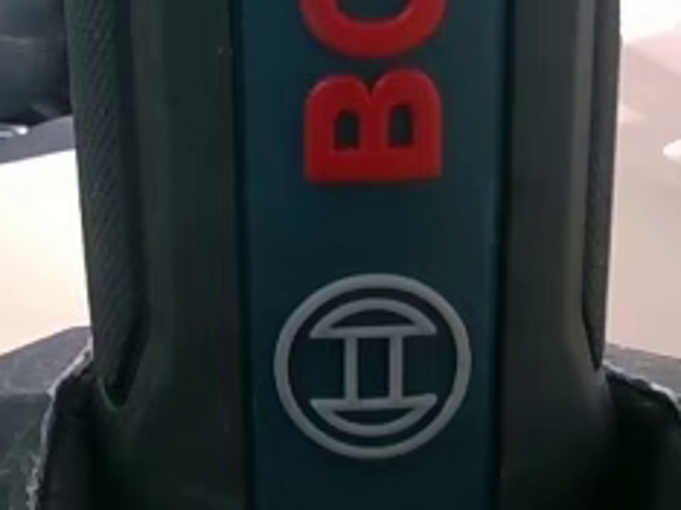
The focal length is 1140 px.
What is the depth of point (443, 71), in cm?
6.4
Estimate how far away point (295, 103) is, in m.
0.06
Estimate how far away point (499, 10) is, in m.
0.06
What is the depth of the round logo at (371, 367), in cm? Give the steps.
Physical size ≈ 1.2 cm
Edges: (275, 367), (470, 367)
Apparent size = 470 - 275 = 195 px
Depth = focal length · physical size / apparent size = 1140 · 1.2 / 195 = 7.0 cm
